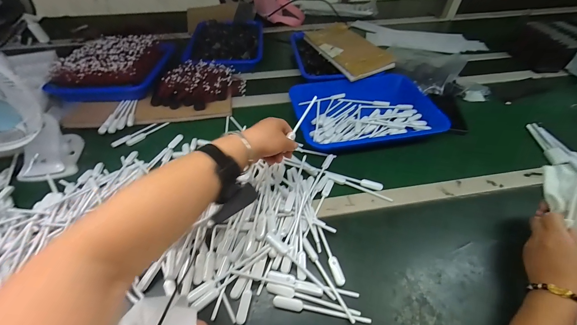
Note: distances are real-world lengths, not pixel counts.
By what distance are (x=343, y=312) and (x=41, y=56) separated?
109.4cm

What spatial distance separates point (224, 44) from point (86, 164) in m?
0.562

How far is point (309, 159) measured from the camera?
57.1 cm

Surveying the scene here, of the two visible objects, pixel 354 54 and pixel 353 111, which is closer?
pixel 353 111

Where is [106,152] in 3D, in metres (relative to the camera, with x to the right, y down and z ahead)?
(-0.434, -0.023, 0.589)

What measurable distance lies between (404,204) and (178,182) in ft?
1.381

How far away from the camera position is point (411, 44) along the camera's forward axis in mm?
1054

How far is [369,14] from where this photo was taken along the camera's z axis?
3.903 ft

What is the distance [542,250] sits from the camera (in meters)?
0.362

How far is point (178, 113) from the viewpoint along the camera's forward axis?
67.6 cm

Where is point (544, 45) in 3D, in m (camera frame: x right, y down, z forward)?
(0.865, -0.394, 0.833)

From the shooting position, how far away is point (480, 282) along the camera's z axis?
1.280 feet

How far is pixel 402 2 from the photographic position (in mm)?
1252

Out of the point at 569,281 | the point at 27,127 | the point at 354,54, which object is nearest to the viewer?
the point at 569,281

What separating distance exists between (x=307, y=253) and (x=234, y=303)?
0.135 meters

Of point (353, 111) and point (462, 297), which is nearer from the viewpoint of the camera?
point (462, 297)

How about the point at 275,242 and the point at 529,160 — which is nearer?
the point at 275,242

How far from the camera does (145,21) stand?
1231 mm

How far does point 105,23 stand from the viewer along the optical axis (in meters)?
1.173

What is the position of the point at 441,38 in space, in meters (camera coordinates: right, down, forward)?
(0.685, -0.556, 1.106)

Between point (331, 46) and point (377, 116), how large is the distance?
0.323 meters

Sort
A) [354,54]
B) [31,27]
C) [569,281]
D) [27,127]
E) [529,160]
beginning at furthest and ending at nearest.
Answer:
[31,27] → [354,54] → [529,160] → [27,127] → [569,281]

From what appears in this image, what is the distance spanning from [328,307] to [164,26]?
4.706 ft
